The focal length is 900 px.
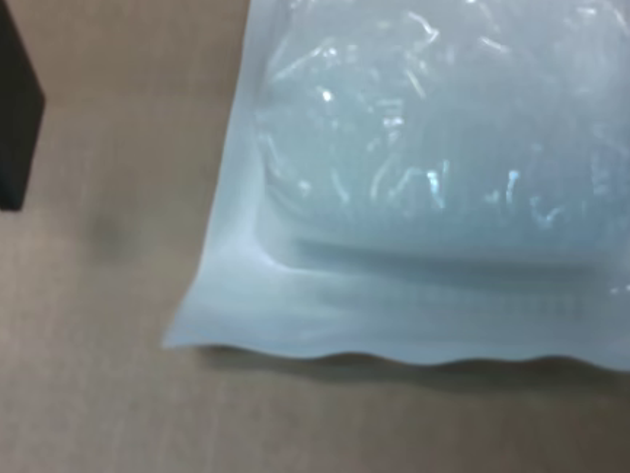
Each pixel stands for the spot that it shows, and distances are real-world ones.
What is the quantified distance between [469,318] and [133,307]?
0.157 ft

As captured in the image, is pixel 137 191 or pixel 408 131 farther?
pixel 137 191

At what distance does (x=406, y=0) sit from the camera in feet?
0.37

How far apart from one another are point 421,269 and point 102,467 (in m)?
0.05

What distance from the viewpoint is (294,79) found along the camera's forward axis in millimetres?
113

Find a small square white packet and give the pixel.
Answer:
(460, 136)

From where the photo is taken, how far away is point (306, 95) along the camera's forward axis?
0.368 feet

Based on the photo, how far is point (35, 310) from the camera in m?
0.13

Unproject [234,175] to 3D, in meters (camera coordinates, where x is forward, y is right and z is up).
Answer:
(0.135, -0.012, 0.009)

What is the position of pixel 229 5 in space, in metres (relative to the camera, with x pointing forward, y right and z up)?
(0.147, -0.014, 0.038)

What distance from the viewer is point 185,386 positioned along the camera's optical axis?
0.415 ft

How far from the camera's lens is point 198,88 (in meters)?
0.14

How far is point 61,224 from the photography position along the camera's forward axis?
5.31 inches

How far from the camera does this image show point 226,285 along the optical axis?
0.13 m

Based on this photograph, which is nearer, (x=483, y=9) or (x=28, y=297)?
(x=483, y=9)

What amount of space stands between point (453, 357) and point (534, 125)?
0.107 ft
